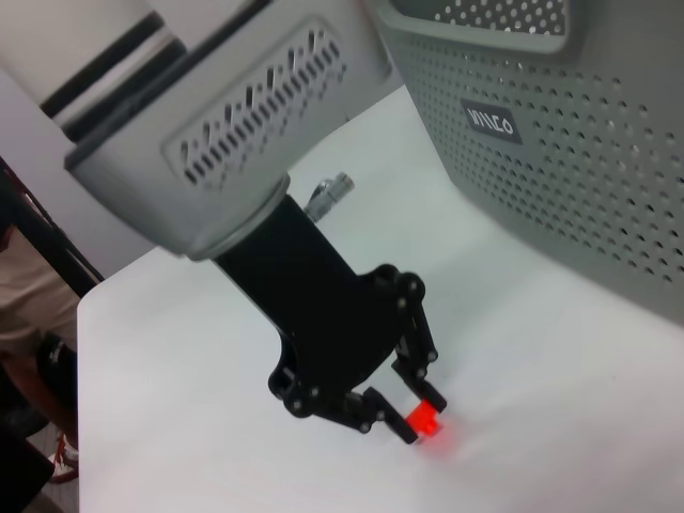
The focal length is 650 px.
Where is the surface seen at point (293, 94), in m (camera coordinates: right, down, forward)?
(-0.016, -0.049, 0.192)

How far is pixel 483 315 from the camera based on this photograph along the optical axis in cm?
39.7

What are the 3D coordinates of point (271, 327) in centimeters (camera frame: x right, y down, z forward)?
(-5.9, 5.2, 49.8)

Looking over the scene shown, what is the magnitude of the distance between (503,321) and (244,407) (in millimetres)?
183

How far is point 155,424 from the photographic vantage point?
1.550 feet

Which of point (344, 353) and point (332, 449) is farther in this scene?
point (332, 449)

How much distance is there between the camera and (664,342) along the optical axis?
32.2 centimetres

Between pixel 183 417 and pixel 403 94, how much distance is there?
45.0 centimetres

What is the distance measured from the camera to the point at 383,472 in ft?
1.12

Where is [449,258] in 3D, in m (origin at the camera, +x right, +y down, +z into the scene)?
(0.071, -0.001, 0.459)

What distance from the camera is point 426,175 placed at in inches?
22.32

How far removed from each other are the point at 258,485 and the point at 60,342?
4.011 ft

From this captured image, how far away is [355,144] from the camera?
698 millimetres

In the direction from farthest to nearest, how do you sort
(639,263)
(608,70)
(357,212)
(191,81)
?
1. (357,212)
2. (639,263)
3. (608,70)
4. (191,81)

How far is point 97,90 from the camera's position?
0.19 meters

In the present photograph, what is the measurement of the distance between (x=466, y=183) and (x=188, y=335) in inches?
10.41

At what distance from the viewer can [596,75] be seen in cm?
25.6

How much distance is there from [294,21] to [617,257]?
0.22m

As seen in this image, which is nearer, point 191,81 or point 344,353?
point 191,81

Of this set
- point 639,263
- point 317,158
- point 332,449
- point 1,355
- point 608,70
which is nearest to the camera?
point 608,70

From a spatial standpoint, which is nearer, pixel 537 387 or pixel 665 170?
pixel 665 170

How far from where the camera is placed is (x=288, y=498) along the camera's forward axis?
1.180 ft

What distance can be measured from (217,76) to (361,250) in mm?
347
